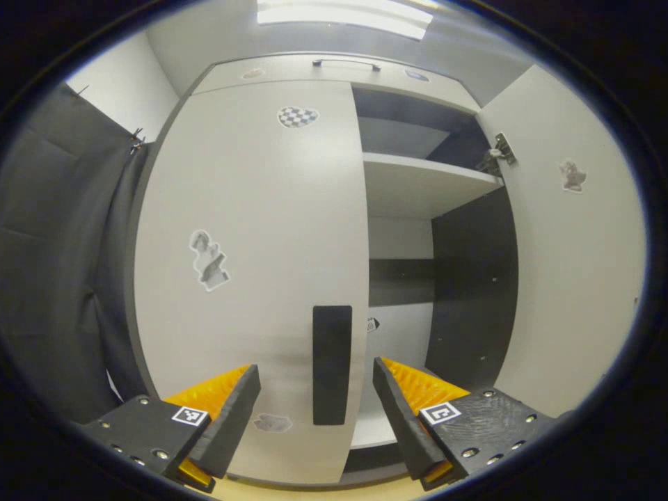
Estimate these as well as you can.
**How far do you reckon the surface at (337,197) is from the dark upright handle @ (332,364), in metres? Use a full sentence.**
Going straight from the surface at (337,197) to the dark upright handle @ (332,364) covers 0.168 m.

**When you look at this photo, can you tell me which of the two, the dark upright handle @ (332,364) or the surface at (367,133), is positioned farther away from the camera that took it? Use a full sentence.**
Measured from the camera, the farther of the dark upright handle @ (332,364) and the surface at (367,133) is the surface at (367,133).

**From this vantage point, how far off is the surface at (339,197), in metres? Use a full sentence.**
The surface at (339,197) is at a depth of 0.208 m.

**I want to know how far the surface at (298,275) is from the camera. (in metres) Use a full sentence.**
In this image, the depth of the surface at (298,275) is roughly 0.194 m.

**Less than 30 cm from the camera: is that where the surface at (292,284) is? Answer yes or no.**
yes

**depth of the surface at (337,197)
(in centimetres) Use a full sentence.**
The surface at (337,197) appears at a camera distance of 20.8 cm.

